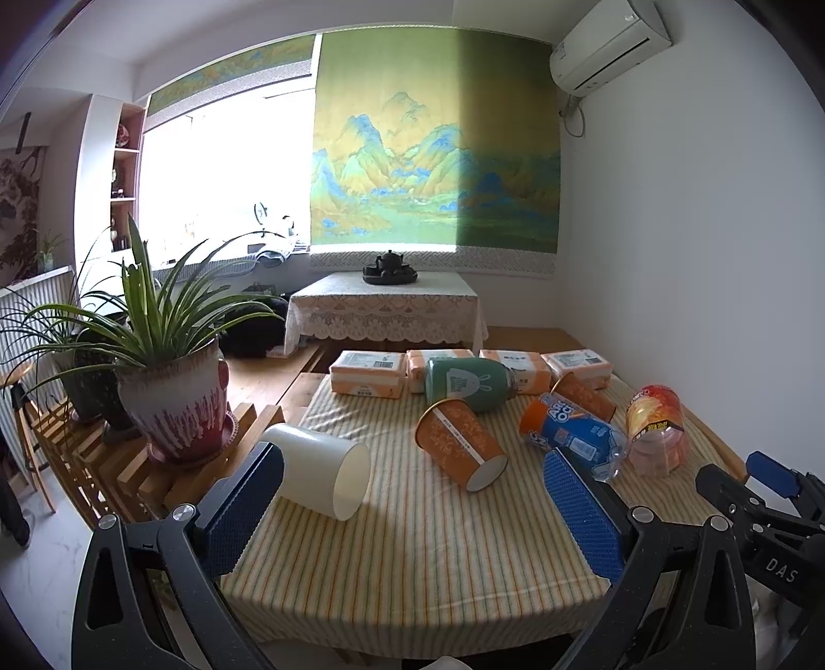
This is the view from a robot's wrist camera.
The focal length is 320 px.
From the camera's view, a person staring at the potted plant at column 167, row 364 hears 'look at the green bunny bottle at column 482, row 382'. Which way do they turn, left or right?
right

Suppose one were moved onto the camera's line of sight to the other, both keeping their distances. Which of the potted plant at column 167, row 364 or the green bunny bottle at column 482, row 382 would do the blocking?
the potted plant

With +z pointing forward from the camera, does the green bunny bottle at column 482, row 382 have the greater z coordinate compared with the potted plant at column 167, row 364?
yes

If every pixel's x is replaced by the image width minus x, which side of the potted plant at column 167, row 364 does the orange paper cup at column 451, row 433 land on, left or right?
left

